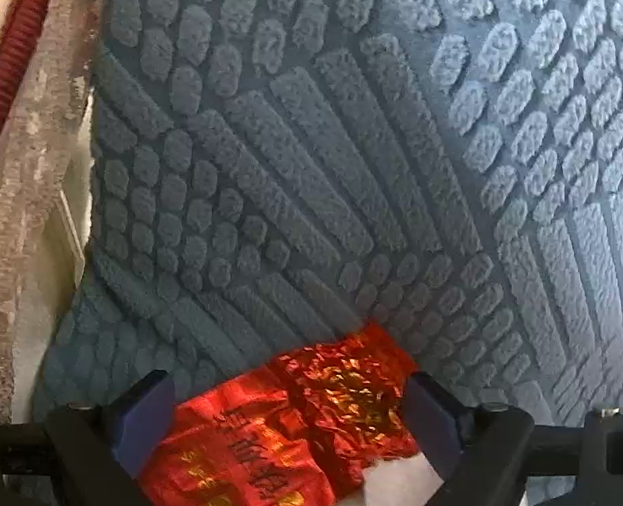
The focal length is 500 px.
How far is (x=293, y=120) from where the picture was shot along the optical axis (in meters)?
0.119

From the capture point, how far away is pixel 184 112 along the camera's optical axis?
0.112 m

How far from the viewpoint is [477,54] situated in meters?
0.107

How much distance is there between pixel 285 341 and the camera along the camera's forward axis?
16.0cm

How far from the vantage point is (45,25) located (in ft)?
0.241

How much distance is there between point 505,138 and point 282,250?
0.237ft

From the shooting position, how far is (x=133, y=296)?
15.7cm

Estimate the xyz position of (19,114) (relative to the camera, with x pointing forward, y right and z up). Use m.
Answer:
(0.075, -0.050, 0.024)

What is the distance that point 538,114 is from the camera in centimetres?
11.8

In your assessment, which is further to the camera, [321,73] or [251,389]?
[251,389]

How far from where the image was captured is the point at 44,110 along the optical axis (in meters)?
0.084

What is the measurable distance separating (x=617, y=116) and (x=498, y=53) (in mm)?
42

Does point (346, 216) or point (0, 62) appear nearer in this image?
point (0, 62)

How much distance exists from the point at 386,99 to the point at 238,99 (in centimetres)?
3.5

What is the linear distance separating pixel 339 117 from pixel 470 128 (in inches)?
1.34

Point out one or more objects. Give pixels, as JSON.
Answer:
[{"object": "red foil packet", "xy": [279, 447]}]

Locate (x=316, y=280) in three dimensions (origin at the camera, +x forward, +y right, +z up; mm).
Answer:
(157, 1, -8)

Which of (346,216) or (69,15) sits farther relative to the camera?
(346,216)
